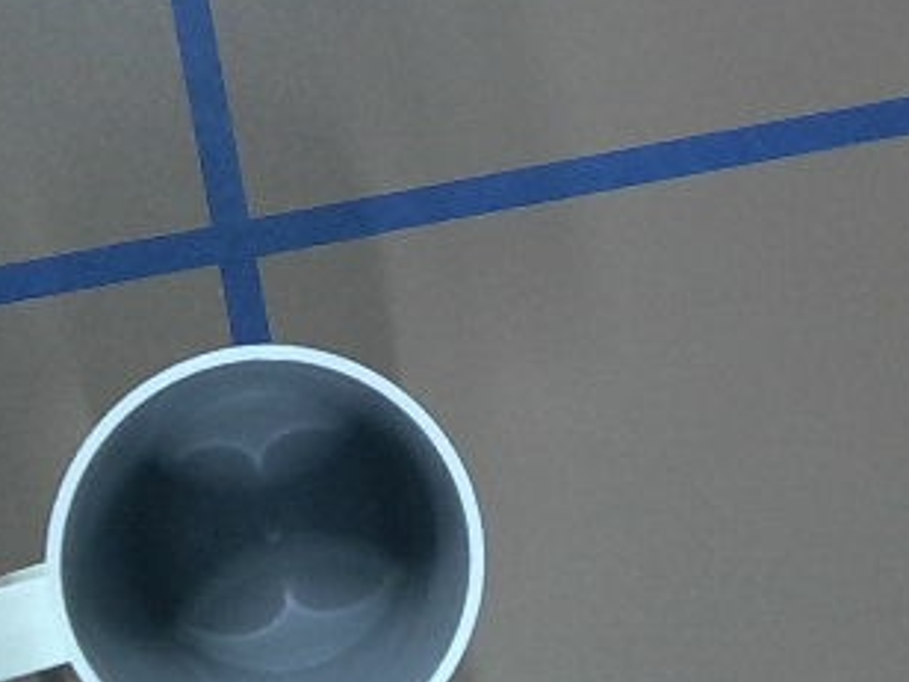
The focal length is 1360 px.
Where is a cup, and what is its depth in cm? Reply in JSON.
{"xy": [270, 556], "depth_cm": 35.6}
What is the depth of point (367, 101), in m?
0.362
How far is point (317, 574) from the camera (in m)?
0.356
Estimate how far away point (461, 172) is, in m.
0.363
